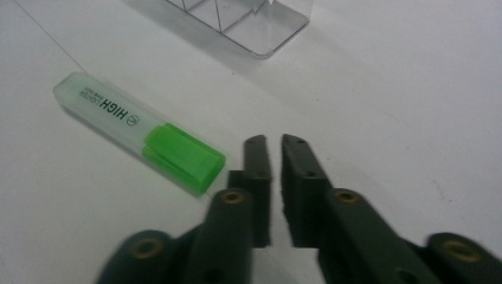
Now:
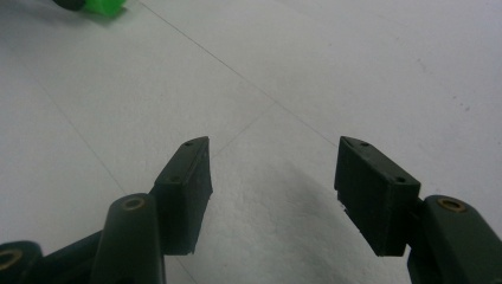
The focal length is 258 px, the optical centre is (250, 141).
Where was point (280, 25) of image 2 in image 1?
[269, 127]
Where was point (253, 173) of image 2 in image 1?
out of view
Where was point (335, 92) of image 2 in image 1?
hidden
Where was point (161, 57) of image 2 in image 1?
[129, 176]
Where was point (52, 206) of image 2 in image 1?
out of view
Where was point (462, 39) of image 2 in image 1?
[482, 145]
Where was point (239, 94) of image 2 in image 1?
hidden
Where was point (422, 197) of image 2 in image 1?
on the gripper
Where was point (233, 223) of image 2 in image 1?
out of view
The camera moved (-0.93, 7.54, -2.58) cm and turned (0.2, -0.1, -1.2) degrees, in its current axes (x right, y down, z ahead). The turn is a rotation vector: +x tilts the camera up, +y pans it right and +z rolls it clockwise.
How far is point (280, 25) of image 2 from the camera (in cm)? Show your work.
Match in image 1: (269, 127)
Lens distortion: small
With the camera's turn undone = (269, 127) rotated by (-0.2, 0.1, 1.2) degrees = (270, 128)
Shift in y = 128 - 25 = 103 px
Pixels from centre = 128 - 141 = -13 px
Depth = (focal length * move down - pixels from centre * move ahead) / shift = (258 * 7.54 - (-13) * (-2.58)) / 103 = (1945.32 - 33.54) / 103 = 1911.78 / 103 = 18.6 cm
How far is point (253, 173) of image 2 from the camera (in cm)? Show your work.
Match in image 1: out of view, so can't triangulate
Depth ~ 13.3 cm
